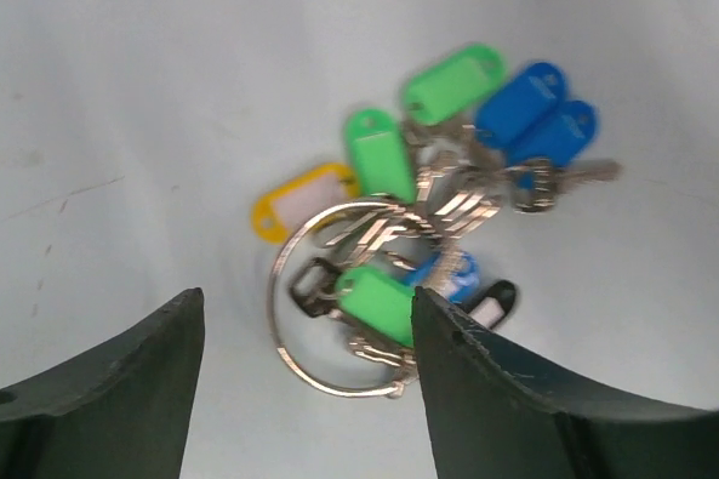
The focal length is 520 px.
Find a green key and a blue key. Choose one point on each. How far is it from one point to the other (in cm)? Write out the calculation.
Green key: at (454, 85), depth ≈ 22.5 cm
Blue key: at (532, 95), depth ≈ 22.7 cm
Gap in the image plane ≈ 3.5 cm
Depth gap = 22.7 - 22.5 = 0.2 cm
Distance = √(gap in the image plane² + depth gap²) = √(3.5² + 0.2²) = 3.5 cm
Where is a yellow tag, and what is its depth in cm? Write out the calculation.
Location: (321, 188)
Opposite edges: (253, 230), (351, 171)
Apparent span = √((351 - 253)² + (230 - 171)²) = 114 px
Real span ≈ 4.9 cm
Depth = focal length × real span / apparent span = 520 × 4.9 / 114 = 22.4 cm
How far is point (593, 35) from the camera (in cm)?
23.5
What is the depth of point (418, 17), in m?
0.231
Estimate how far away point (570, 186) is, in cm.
23.1
